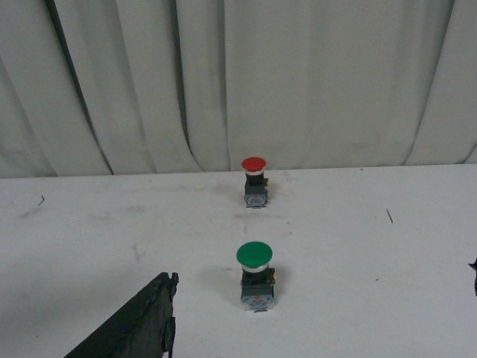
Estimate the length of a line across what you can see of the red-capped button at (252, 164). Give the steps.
Actual size ≈ 3.8 cm
Edges: (241, 164), (265, 164)
Apparent size = 265 - 241 = 24 px
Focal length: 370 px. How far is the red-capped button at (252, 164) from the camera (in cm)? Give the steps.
Distance from the camera = focal length × actual size / apparent size = 370 × 3.8 / 24 = 58.6 cm
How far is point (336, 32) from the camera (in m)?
0.556
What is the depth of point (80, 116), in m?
0.631
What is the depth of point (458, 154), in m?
0.696
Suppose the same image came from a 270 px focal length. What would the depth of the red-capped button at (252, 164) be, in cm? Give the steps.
Distance from the camera = focal length × actual size / apparent size = 270 × 3.8 / 24 = 42.8 cm
